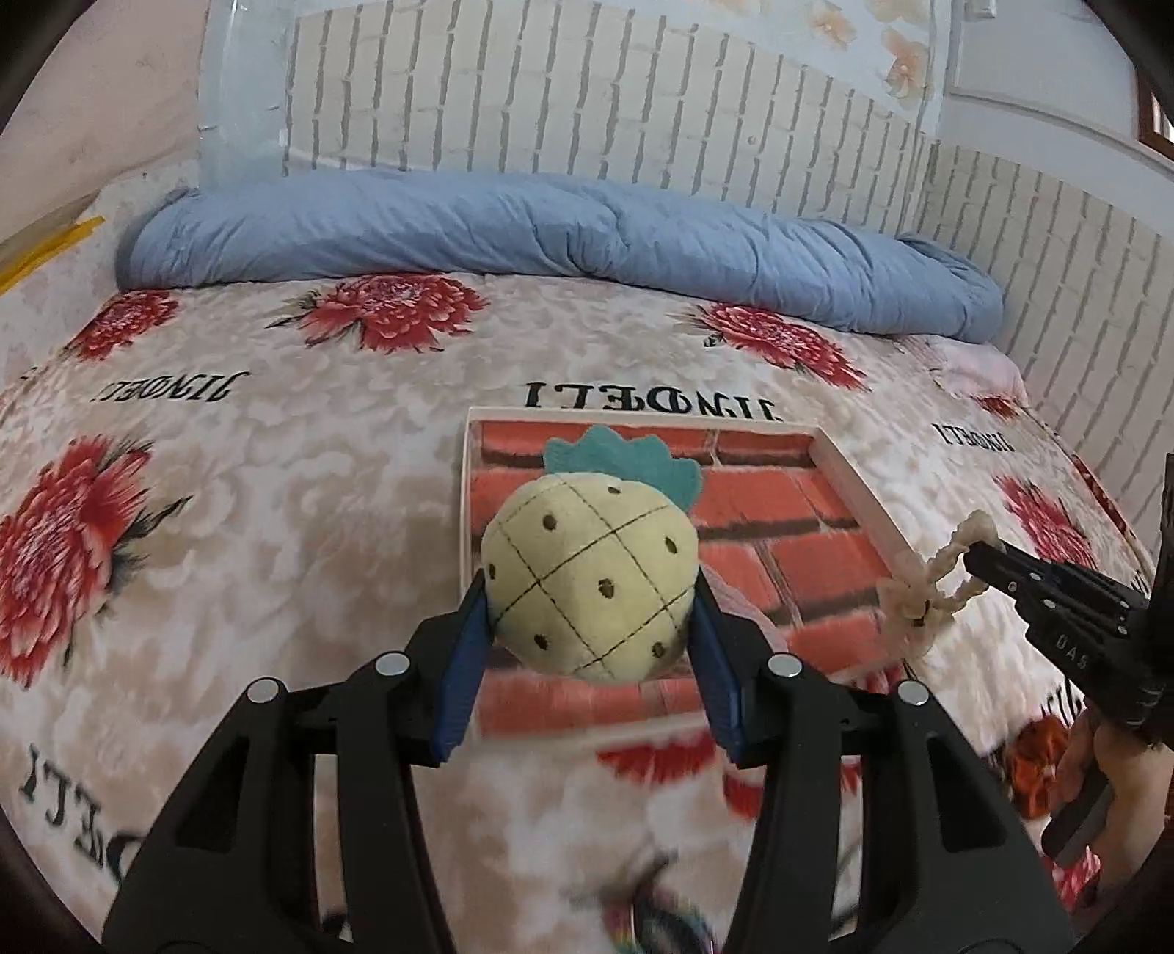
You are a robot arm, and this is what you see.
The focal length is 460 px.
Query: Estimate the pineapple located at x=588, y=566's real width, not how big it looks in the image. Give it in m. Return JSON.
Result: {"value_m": 0.053}
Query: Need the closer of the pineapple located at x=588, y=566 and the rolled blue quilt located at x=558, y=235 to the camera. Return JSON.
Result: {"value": "pineapple"}
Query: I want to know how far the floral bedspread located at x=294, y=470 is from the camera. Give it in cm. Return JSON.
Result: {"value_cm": 29.1}
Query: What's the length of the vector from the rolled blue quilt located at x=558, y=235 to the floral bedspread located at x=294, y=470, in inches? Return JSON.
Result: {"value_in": 21.1}
